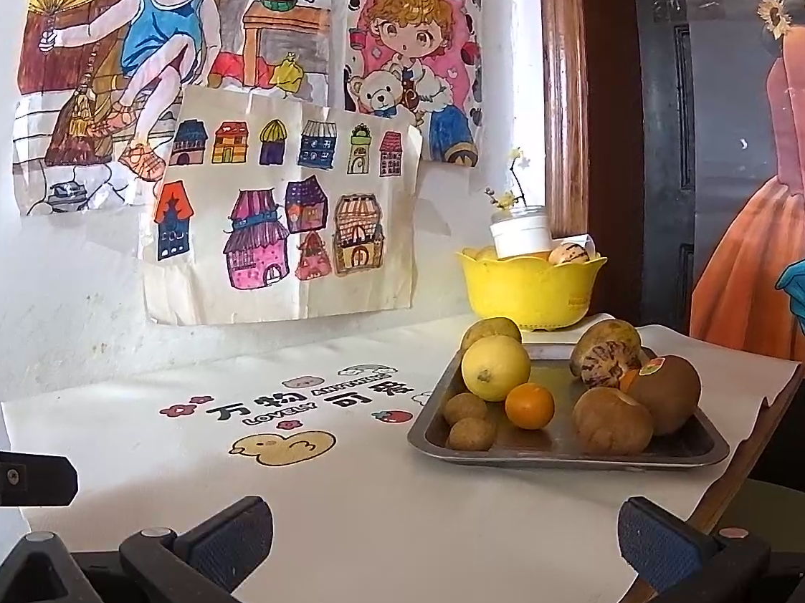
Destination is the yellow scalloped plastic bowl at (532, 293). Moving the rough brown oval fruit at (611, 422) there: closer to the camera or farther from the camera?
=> farther
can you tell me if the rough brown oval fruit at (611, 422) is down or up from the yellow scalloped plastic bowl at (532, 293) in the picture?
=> down
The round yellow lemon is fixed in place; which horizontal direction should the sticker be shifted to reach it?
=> left
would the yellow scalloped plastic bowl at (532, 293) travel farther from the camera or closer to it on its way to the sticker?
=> closer
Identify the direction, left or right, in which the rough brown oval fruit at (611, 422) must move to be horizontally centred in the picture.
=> left
